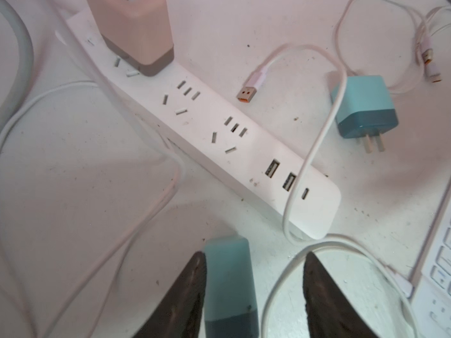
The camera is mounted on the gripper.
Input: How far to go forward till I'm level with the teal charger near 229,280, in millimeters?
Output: 6 millimeters
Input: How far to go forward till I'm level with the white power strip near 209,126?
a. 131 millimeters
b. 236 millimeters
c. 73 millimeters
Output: c
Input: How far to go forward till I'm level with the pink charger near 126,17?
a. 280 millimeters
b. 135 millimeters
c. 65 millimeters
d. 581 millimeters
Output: c
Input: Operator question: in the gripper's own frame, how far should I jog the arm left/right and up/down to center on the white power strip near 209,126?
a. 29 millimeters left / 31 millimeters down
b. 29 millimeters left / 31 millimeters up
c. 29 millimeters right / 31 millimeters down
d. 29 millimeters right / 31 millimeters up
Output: b
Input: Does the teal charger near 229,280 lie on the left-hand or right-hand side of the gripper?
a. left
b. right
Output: a
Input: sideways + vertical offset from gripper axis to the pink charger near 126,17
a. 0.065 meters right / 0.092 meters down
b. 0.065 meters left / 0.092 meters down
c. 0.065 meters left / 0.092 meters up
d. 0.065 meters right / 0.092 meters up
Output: c
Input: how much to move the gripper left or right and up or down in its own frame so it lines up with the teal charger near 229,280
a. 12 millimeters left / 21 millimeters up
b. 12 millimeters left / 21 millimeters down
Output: b
